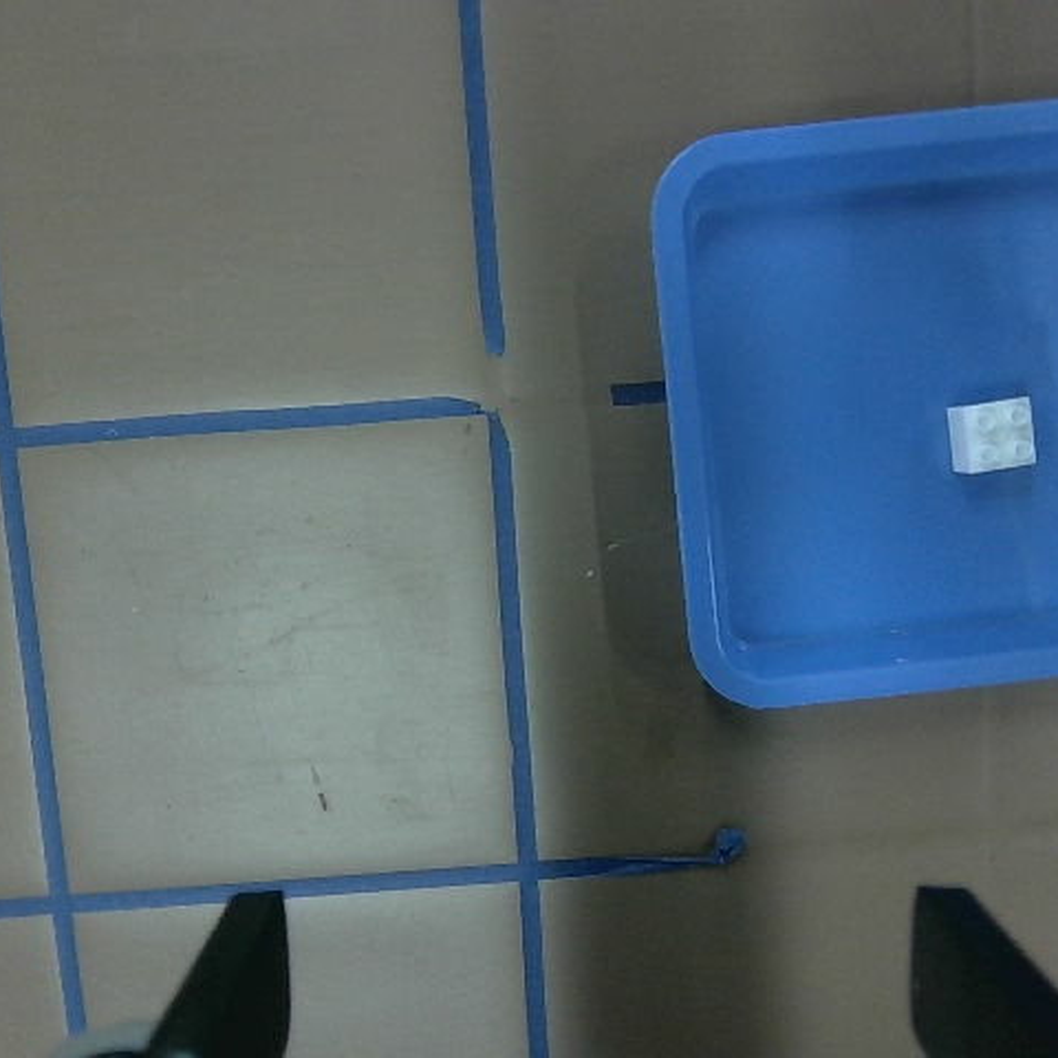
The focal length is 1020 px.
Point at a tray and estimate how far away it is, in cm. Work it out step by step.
Pixel: (876, 274)
Endpoints: (934, 113), (985, 682)
Apparent size = √((985 - 934)² + (682 - 113)²) = 571 px
Actual size ≈ 26.5 cm
Distance = focal length · actual size / apparent size = 1020 · 26.5 / 571 = 47.3 cm
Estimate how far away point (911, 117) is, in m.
0.458
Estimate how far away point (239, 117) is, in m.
0.484
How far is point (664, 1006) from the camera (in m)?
0.535
